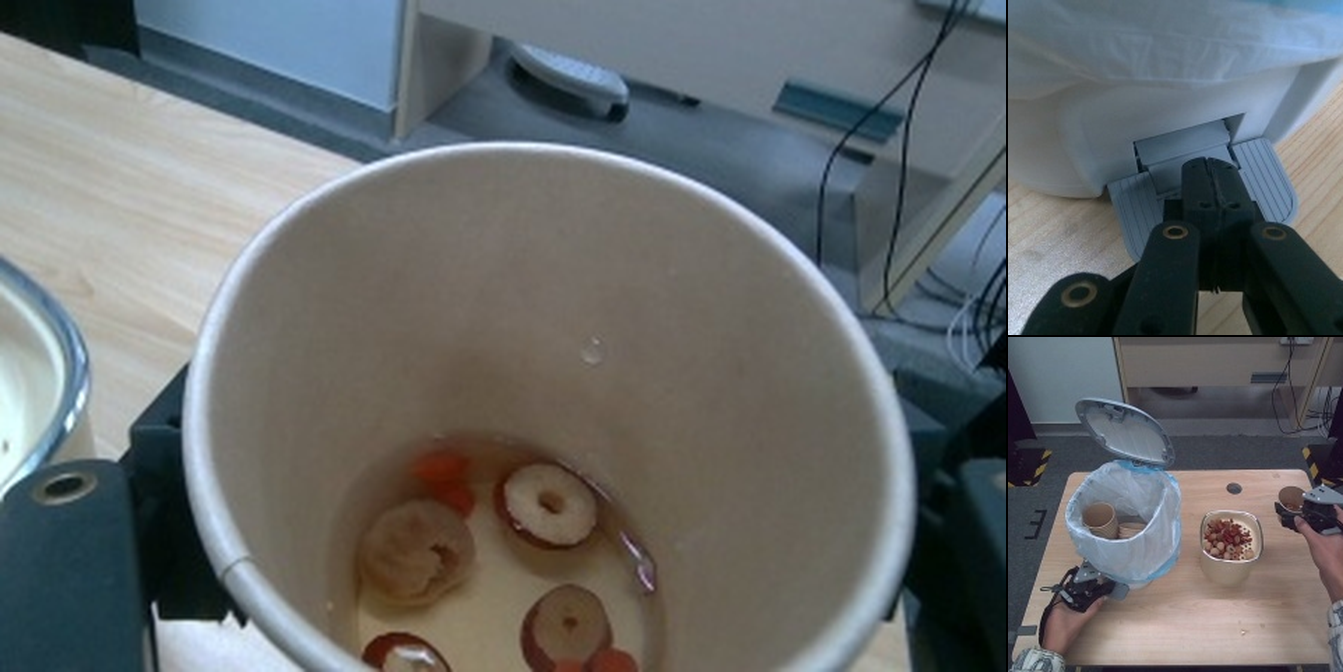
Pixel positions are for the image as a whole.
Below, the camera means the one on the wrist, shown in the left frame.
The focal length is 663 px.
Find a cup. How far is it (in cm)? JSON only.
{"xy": [563, 293], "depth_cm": 11.6}
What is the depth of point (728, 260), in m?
0.091
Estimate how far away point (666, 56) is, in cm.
130.1
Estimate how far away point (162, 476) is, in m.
0.071
